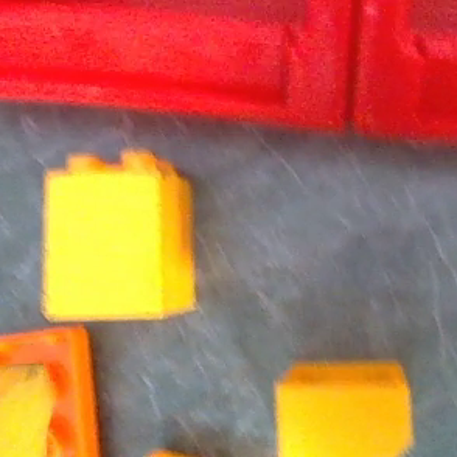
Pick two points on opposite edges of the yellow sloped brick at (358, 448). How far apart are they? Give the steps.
Actual span ≈ 3.1 cm
Opposite edges: (277, 448), (409, 448)
Span in pixels = 409 - 277 = 132 px
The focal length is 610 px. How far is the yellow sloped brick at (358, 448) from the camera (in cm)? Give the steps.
Depth = focal length * actual span / span in pixels = 610 * 3.1 / 132 = 14.3 cm
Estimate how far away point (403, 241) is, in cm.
17.7
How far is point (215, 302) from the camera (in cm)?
18.3
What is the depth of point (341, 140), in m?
0.184
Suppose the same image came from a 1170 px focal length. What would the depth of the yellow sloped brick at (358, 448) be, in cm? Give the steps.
Depth = focal length * actual span / span in pixels = 1170 * 3.1 / 132 = 27.5 cm
